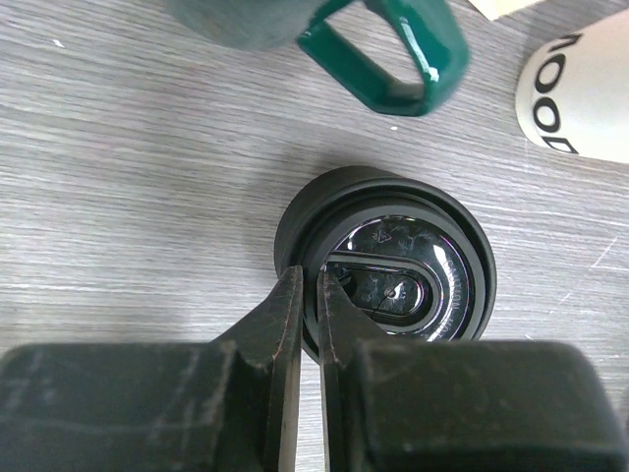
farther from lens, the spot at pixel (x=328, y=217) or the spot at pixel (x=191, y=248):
The spot at pixel (x=191, y=248)
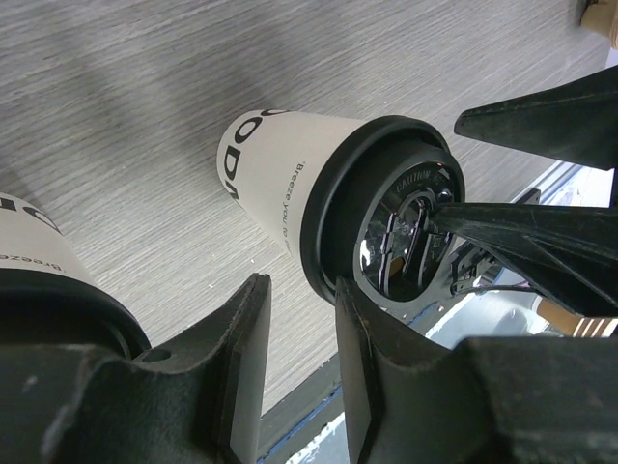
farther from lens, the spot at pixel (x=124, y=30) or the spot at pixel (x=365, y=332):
The spot at pixel (x=124, y=30)
